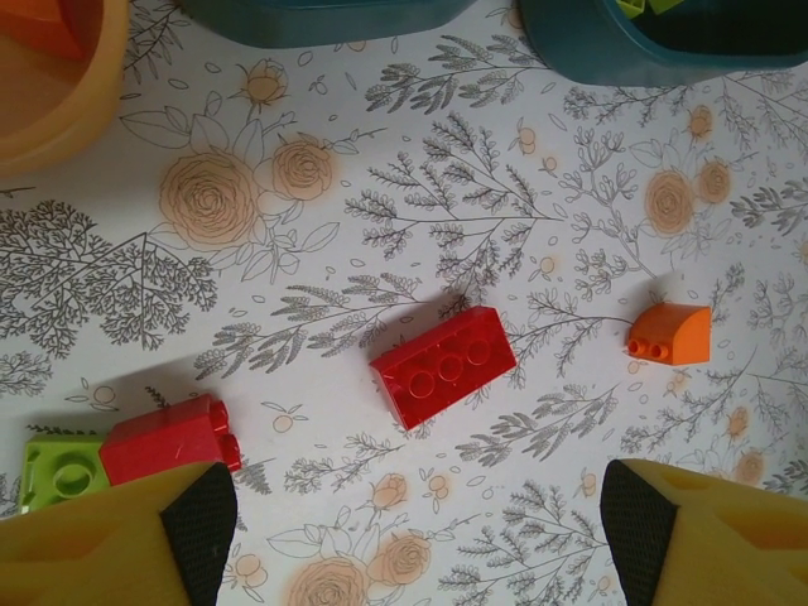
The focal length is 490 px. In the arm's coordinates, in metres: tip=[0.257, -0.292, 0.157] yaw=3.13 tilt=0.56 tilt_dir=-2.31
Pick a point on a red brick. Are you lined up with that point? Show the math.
Red brick: at (441, 368)
Where the gripper would land: (296, 367)
Gap right in the image ≈ 0.063 m
Gap up in the image ≈ -0.001 m
Image right, in the arm's axes = (cos(yaw), sin(yaw)) = (cos(3.13), sin(3.13)) = (-1.000, 0.012)
Image up, in the arm's axes = (-sin(yaw), cos(yaw)) = (-0.012, -1.000)
Move = gap right × image right + gap up × image up = 0.063 × (-1.000, 0.012) + (-0.001) × (-0.012, -1.000) = (-0.063, 0.002) m
Target = tip + move = (0.257, -0.292) + (-0.063, 0.002) = (0.194, -0.290) m
Length of the move = √((-0.063)² + 0.002²) = 0.063 m
Lined up (within 0.02 m)? 0.063 ≥ 0.02, so no
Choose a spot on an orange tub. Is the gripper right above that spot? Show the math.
Orange tub: at (51, 119)
Where the gripper would land: (296, 367)
Gap right in the image ≈ -0.074 m
Gap up in the image ≈ 0.084 m
Image right, in the arm's axes = (cos(yaw), sin(yaw)) = (cos(3.13), sin(3.13)) = (-1.000, 0.012)
Image up, in the arm's axes = (-sin(yaw), cos(yaw)) = (-0.012, -1.000)
Move = gap right × image right + gap up × image up = -0.074 × (-1.000, 0.012) + 0.084 × (-0.012, -1.000) = (0.073, -0.085) m
Target = tip + move = (0.257, -0.292) + (0.073, -0.085) = (0.330, -0.377) m
Length of the move = √(0.073² + (-0.085)²) = 0.112 m
Lined up (within 0.02 m)? 0.112 ≥ 0.02, so no
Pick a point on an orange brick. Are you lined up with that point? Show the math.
Orange brick: at (671, 335)
Where the gripper would land: (296, 367)
Gap right in the image ≈ 0.198 m
Gap up in the image ≈ 0.007 m
Image right, in the arm's axes = (cos(yaw), sin(yaw)) = (cos(3.13), sin(3.13)) = (-1.000, 0.012)
Image up, in the arm's axes = (-sin(yaw), cos(yaw)) = (-0.012, -1.000)
Move = gap right × image right + gap up × image up = 0.198 × (-1.000, 0.012) + 0.007 × (-0.012, -1.000) = (-0.198, -0.005) m
Target = tip + move = (0.257, -0.292) + (-0.198, -0.005) = (0.059, -0.297) m
Length of the move = √((-0.198)² + (-0.005)²) = 0.198 m
Lined up (within 0.02 m)? 0.198 ≥ 0.02, so no
